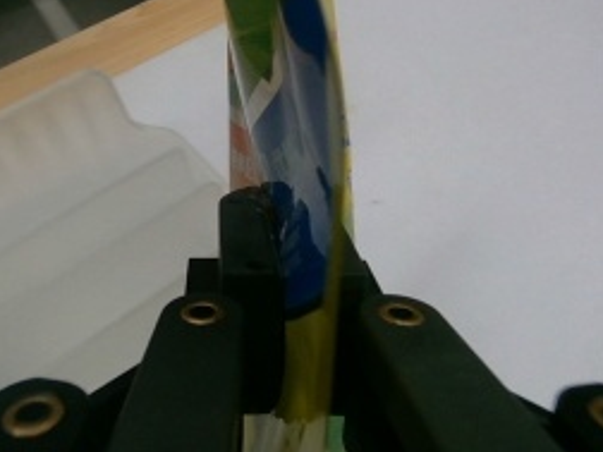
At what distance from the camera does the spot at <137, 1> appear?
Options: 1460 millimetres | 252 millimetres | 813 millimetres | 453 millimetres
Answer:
1460 millimetres
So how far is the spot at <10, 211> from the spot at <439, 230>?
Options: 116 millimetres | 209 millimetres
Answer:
209 millimetres
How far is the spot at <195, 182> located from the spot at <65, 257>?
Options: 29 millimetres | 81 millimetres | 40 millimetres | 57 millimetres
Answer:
81 millimetres
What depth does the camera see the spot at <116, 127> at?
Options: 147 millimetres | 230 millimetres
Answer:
230 millimetres
